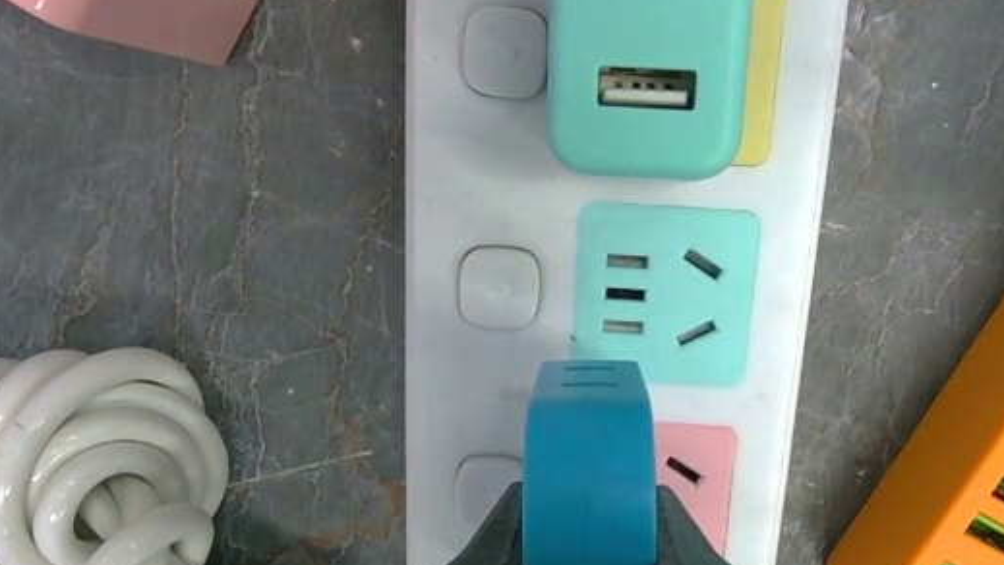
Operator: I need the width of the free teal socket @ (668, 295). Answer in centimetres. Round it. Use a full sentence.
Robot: A grasp on the free teal socket @ (668, 295) requires a jaw opening of about 3 cm.
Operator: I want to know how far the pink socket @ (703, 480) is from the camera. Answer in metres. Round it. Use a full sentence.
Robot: The z-distance from the camera to the pink socket @ (703, 480) is 0.17 m.
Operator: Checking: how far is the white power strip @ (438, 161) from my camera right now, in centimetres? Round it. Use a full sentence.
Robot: The distance from the camera to the white power strip @ (438, 161) is 15 cm.
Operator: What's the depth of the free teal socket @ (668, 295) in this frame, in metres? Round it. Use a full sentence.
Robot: The free teal socket @ (668, 295) has a depth from the camera of 0.16 m.
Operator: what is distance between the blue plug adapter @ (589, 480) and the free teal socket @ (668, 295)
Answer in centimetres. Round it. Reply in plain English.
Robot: Straight-line distance, the blue plug adapter @ (589, 480) to the free teal socket @ (668, 295): 7 cm.
